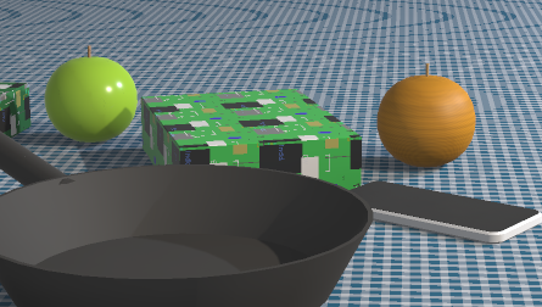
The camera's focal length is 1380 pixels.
the depth at the pan at [157, 241]?
(A) 465 mm (B) 238 mm (C) 909 mm
(C)
the depth at the phone at [447, 212]?
(A) 956 mm (B) 1434 mm (C) 425 mm (D) 638 mm
(A)
the depth at the surface at [232, 158]?
(A) 1003 mm (B) 1772 mm (C) 568 mm (D) 3130 mm
(A)
the depth at the surface at [448, 176]?
(A) 635 mm (B) 1085 mm
(B)
the depth at the surface at [260, 155]?
(A) 1007 mm (B) 2188 mm
(A)
